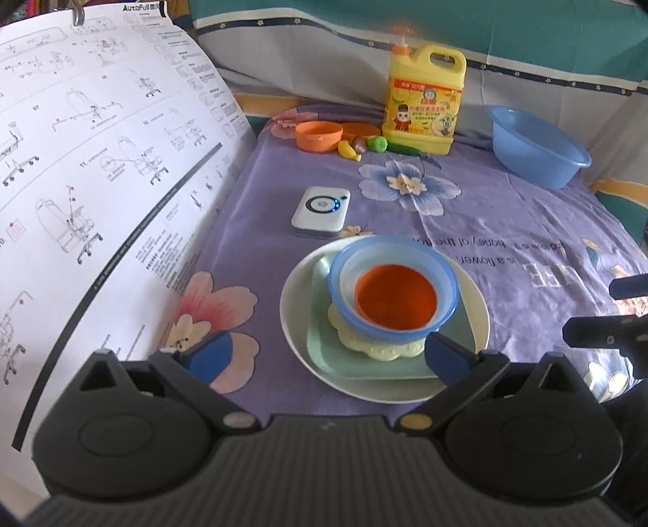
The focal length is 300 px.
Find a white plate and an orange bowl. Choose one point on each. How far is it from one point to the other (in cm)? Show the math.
White plate: pixel (295, 295), depth ~ 27.0 cm
Orange bowl: pixel (316, 136), depth ~ 50.9 cm
Difference in the image plane ~ 25.4 cm
Depth difference = 50.9 - 27.0 = 23.9 cm
Distance = sqrt(difference in the image plane**2 + depth difference**2) = sqrt(25.4**2 + 23.9**2) = 34.9 cm
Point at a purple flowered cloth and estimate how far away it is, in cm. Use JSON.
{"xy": [543, 255], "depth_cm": 34.5}
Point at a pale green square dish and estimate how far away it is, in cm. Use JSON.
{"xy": [325, 348], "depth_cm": 23.7}
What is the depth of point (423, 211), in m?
0.406
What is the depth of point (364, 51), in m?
0.559
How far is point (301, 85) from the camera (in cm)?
58.8
